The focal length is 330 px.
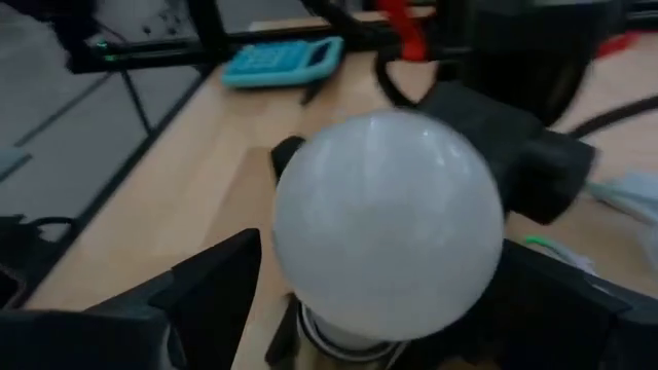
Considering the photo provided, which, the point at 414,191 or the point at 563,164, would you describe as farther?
the point at 563,164

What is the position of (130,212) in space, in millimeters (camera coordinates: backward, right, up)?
(-301, -184, -24)

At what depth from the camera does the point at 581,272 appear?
0.240 feet

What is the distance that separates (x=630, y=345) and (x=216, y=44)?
22.02 inches

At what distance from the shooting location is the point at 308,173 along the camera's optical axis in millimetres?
77

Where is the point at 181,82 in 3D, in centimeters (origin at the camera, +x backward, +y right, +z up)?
(-52.6, -23.9, 16.4)

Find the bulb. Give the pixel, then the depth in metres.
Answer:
(389,222), 0.071 metres

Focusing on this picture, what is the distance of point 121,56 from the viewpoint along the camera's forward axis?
1.803 feet

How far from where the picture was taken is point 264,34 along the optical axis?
0.529 m

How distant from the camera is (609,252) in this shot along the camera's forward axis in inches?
8.58

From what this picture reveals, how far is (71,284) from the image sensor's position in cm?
25.2

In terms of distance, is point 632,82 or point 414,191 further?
point 632,82

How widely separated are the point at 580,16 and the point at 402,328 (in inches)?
5.39

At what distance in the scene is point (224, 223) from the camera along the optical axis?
0.277 meters

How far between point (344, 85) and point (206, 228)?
0.249 meters

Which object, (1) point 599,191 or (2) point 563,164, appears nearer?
(2) point 563,164

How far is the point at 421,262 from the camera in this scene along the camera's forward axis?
72 mm

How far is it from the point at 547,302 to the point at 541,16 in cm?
11.7
